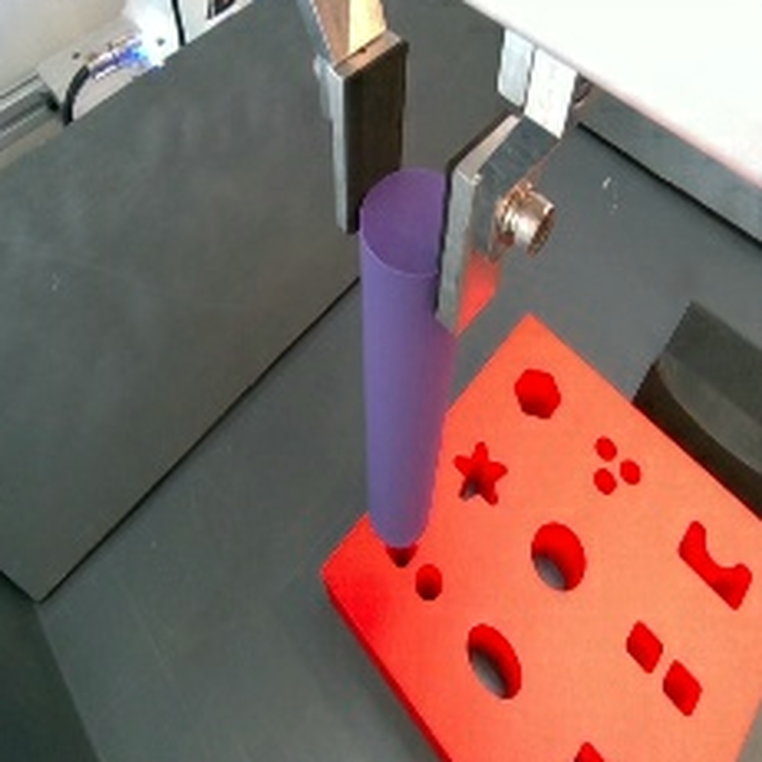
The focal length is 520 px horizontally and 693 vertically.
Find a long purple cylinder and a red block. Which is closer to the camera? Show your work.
Long purple cylinder: pixel (400, 374), depth ≈ 17.6 cm
Red block: pixel (595, 588), depth ≈ 33.1 cm
Depths: 17.6 < 33.1
Closer to the camera: long purple cylinder
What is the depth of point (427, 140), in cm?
53.7
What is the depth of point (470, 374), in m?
0.459
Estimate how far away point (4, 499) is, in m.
0.362
